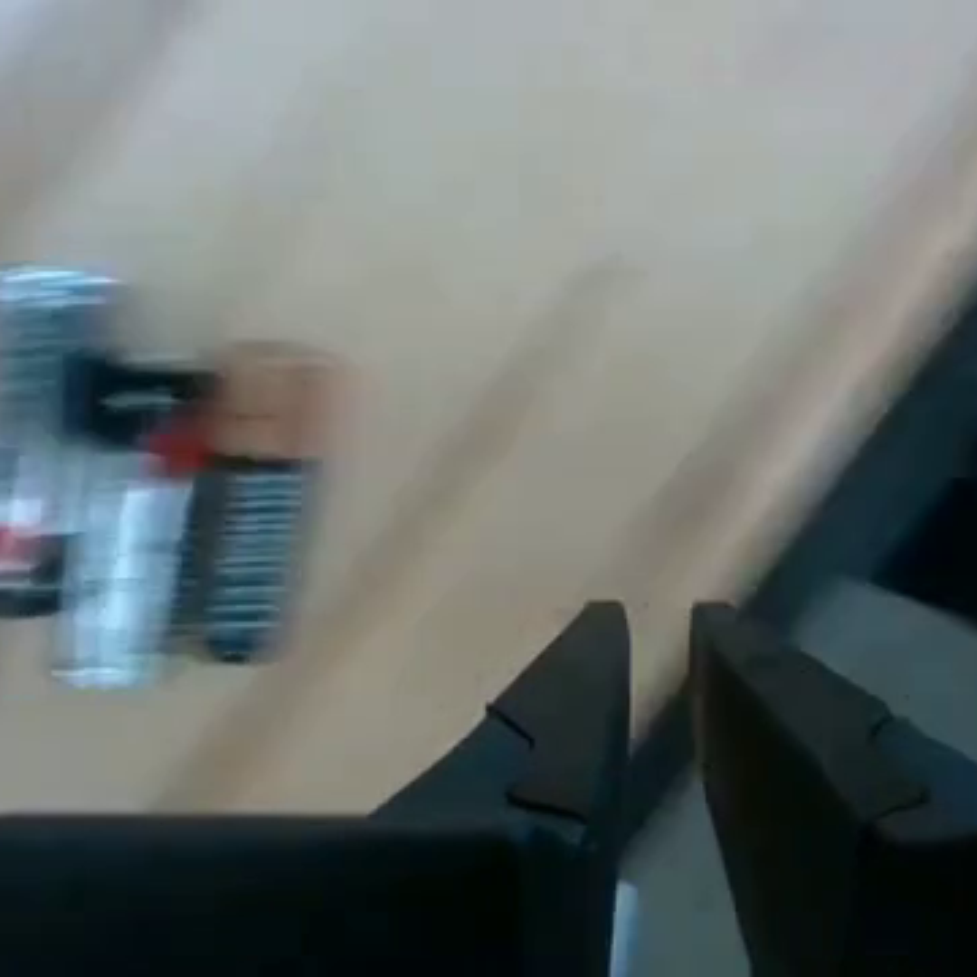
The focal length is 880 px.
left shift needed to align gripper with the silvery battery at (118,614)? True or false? true
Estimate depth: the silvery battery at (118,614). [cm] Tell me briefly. Somewhere near 13.3cm.
